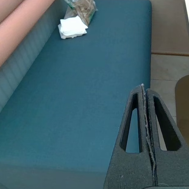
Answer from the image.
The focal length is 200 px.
Of pixel (51, 52) and the bench at (76, 89), the camera is farther from pixel (51, 52).
The camera's distance to pixel (90, 90) comes out to 791 mm.
The vector from the bench at (76, 89) to pixel (4, 37) has a length of 293 mm.
